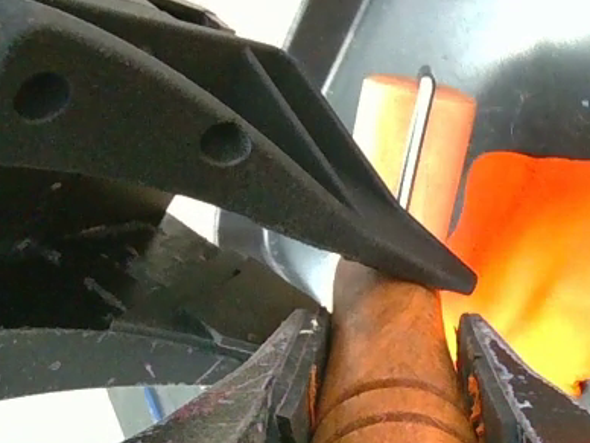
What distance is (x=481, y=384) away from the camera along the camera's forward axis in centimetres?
9.9

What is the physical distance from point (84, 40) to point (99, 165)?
2.1cm

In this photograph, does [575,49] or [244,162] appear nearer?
[244,162]

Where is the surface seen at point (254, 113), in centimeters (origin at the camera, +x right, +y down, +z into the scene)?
(-0.8, -2.4, 15.2)

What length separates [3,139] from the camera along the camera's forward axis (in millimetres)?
92

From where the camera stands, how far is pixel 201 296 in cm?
15.6

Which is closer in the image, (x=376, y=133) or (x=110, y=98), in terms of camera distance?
(x=110, y=98)

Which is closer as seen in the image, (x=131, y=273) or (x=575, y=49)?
(x=131, y=273)

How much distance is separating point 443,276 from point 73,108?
9.5cm

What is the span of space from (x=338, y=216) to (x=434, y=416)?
58 millimetres

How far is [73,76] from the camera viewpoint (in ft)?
0.306

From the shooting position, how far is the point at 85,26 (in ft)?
0.309

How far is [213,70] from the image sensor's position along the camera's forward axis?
14.4 cm

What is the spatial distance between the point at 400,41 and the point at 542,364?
154 mm

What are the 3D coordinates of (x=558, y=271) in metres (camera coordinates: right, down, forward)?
(0.098, 0.019, 0.233)

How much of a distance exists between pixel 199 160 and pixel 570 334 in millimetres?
171

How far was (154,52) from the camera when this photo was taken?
124 millimetres

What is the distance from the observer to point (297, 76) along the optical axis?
0.167 m

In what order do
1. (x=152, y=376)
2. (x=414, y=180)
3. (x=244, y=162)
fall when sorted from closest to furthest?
(x=244, y=162), (x=152, y=376), (x=414, y=180)

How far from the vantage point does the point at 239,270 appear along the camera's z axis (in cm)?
17.7

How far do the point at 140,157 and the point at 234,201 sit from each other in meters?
0.021

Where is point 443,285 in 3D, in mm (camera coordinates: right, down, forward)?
(37, 16, 160)

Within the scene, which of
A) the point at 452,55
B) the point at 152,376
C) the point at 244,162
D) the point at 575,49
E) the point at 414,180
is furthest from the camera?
the point at 452,55
